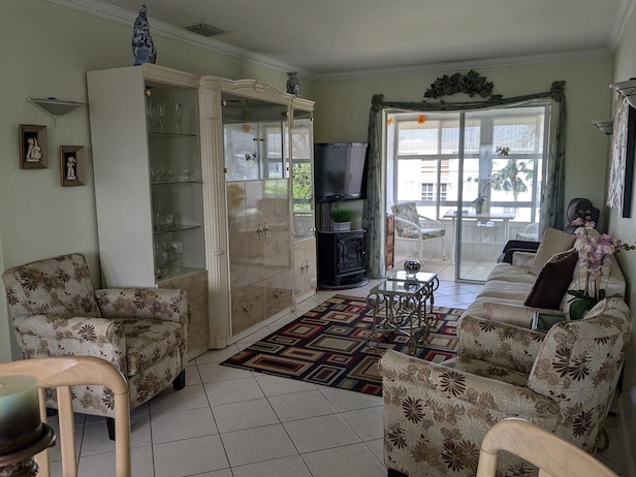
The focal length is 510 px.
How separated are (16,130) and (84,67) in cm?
71

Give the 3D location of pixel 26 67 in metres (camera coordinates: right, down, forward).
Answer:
(-1.80, -1.06, 3.15)

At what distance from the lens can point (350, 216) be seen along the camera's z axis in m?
6.36

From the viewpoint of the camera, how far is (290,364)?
3912 mm

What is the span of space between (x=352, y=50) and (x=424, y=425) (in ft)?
13.3

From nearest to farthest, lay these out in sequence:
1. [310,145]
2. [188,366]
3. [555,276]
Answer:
[555,276] → [188,366] → [310,145]

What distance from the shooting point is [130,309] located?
3.47 m

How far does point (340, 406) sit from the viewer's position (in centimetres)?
326

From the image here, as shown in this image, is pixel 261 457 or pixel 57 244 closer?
pixel 261 457

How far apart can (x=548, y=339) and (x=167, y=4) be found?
3293 millimetres

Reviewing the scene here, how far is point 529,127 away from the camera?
5.96 m

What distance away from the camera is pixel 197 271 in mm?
4081

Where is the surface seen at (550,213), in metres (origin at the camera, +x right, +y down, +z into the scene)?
(2.63, -0.29, 5.70)

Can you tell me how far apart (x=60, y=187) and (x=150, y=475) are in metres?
1.98

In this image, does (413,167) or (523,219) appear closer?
(523,219)

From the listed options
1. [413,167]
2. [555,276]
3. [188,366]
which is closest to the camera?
[555,276]

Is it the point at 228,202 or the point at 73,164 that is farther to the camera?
the point at 228,202

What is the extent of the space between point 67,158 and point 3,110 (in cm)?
49

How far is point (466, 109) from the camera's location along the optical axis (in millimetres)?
5984

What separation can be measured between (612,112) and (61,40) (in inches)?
191

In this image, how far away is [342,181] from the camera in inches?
247

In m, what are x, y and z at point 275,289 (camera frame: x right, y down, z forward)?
(-0.42, 0.50, 4.97)

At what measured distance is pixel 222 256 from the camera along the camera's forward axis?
13.7ft
